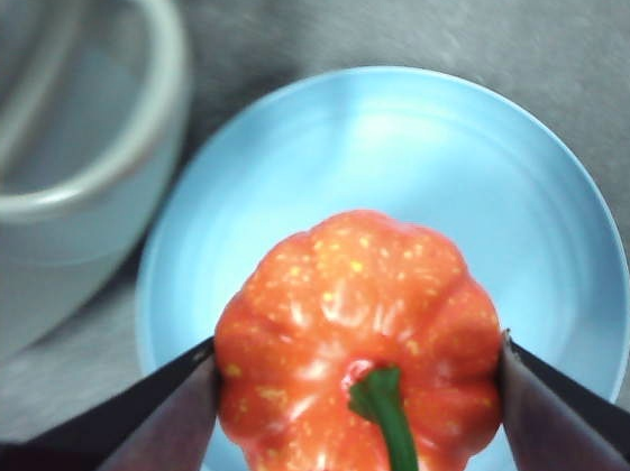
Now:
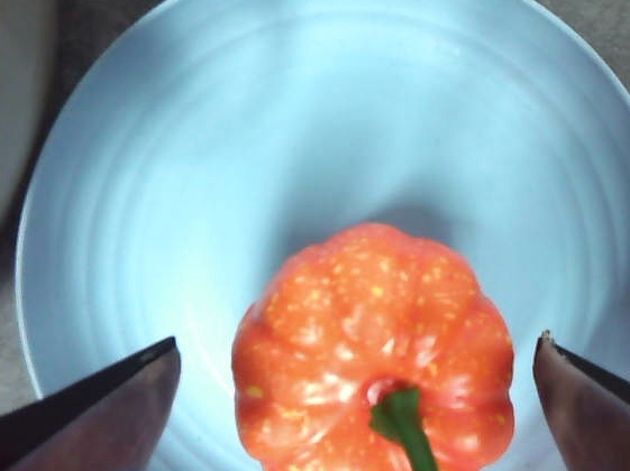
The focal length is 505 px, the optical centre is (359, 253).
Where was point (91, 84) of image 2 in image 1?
[207, 154]
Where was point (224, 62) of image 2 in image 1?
[297, 141]
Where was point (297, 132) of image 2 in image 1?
[346, 192]
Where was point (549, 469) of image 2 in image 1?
hidden
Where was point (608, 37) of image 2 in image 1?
[566, 131]
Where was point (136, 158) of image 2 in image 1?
[228, 208]
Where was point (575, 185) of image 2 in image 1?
[549, 232]
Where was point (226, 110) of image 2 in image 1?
[295, 175]
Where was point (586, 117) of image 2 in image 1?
[554, 184]
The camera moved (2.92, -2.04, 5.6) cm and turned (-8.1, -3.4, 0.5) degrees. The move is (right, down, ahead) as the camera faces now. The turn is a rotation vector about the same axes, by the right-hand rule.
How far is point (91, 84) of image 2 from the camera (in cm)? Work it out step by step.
Same point in image 1: (207, 154)
Lens distortion: small
With the camera's turn undone = (207, 154) rotated by (8.1, 3.4, -0.5) degrees = (233, 81)
Disparity in x = 233 − 91 = 142 px
Pixels from centre = 233 − 359 = -126 px
Depth = (focal length × move right − pixels from centre × move ahead) / disparity = (505 × 2.92 − (-126) × 5.6) / 142 = (1474.6 − (-705.6)) / 142 = 2180.2 / 142 = 15.4 cm
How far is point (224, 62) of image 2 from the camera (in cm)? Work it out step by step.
Same point in image 1: (297, 141)
Lens distortion: small
With the camera's turn undone = (297, 141) rotated by (8.1, 3.4, -0.5) degrees = (324, 64)
Disparity in x = 324 − 224 = 100 px
Pixels from centre = 324 − 359 = -35 px
Depth = (focal length × move right − pixels from centre × move ahead) / disparity = (505 × 2.92 − (-35) × 5.6) / 100 = (1474.6 − (-196)) / 100 = 1670.6 / 100 = 16.7 cm
